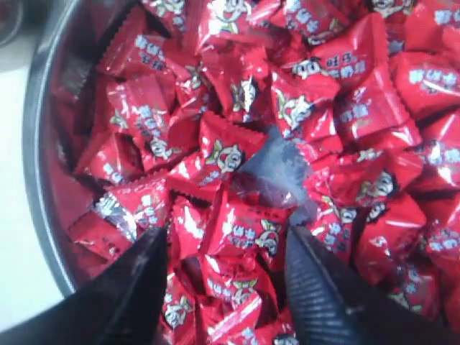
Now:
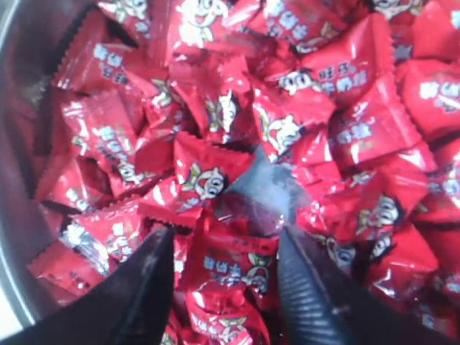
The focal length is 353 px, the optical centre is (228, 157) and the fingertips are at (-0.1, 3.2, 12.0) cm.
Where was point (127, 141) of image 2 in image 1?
[161, 119]
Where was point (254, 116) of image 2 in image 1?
[272, 97]
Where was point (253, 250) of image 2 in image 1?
[265, 217]
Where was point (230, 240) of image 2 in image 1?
[245, 209]
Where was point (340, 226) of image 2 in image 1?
[344, 192]
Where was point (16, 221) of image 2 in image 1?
[58, 191]
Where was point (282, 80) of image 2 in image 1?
[295, 67]
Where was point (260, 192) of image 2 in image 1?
[271, 170]
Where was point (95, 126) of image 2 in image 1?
[135, 105]
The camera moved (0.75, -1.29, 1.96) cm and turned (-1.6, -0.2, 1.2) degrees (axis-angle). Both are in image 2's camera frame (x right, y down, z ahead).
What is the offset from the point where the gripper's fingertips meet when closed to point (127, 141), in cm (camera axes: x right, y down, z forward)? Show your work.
In image 1: (161, 119)
Lens distortion: small
With the camera's turn undone = (161, 119) rotated by (1.6, 0.2, -1.2) degrees = (161, 110)
Disparity in x = 161 - 127 = 34 px
Pixels from centre = 161 - 228 = -67 px
Depth = (focal length * move right - pixels from centre * move ahead) / disparity = (353 * 0.75 - (-67) * 1.96) / 34 = (264.75 - (-131.32)) / 34 = 396.07 / 34 = 11.6 cm
Right of the camera = (x - centre x) * depth / focal length = (127 - 228) * 11.6 / 353 = -3.3 cm
Down from the camera = (y - centre y) * depth / focal length = (141 - 157) * 11.6 / 353 = -0.5 cm
Offset = (right, down, depth) - fingertips = (-3.3, -0.5, 11.6) - (-0.1, 3.2, 12.0) = (-3.2, -3.7, -0.4) cm
Would the fingertips close on that exact spot? no
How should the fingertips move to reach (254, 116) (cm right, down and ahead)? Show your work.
In image 1: (272, 97)
Lens distortion: small
With the camera's turn undone = (272, 97) rotated by (1.6, 0.2, -1.2) degrees = (272, 86)
Disparity in y = 86 - 116 = -30 px
Pixels from centre = 86 - 157 = -71 px
Depth = (focal length * move down - pixels from centre * move ahead) / disparity = (353 * (-1.29) - (-71) * 1.96) / (-30) = (-455.37 - (-139.16)) / (-30) = -316.21 / (-30) = 10.5 cm
Right of the camera = (x - centre x) * depth / focal length = (254 - 228) * 10.5 / 353 = 0.8 cm
Down from the camera = (y - centre y) * depth / focal length = (116 - 157) * 10.5 / 353 = -1.2 cm
Offset = (right, down, depth) - fingertips = (0.8, -1.2, 10.5) - (-0.1, 3.2, 12.0) = (0.9, -4.4, -1.5) cm
Would the fingertips close on that exact spot? no
